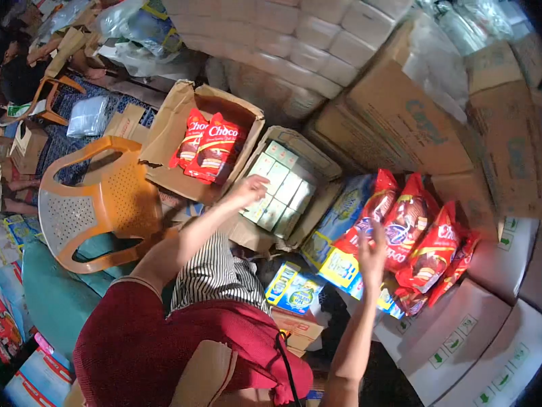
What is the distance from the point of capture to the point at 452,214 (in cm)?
42.0

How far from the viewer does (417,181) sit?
0.486 metres

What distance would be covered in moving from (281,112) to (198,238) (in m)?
0.702

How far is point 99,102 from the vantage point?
3.202 feet

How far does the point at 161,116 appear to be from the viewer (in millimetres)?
627

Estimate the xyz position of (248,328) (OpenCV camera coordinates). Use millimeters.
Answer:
(-31, 177, 257)

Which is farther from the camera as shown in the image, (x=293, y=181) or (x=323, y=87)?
(x=293, y=181)

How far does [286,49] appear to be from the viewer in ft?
1.456

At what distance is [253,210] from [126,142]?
62.1 centimetres

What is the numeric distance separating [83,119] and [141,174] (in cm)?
81.4

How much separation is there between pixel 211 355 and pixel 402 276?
1.778ft

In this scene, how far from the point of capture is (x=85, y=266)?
22.20 inches

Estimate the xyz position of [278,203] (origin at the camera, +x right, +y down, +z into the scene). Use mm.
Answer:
(32, 2, 911)

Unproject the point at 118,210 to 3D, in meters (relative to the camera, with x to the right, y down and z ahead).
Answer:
(-0.724, 0.031, 0.802)

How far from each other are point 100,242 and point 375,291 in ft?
3.518

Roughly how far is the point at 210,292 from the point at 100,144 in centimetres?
76.3

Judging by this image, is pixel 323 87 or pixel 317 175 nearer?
pixel 323 87

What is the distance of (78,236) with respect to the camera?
0.631 meters

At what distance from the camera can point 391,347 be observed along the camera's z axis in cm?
64.2

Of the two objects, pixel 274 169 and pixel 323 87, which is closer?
pixel 323 87

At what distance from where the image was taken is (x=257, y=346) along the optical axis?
234mm
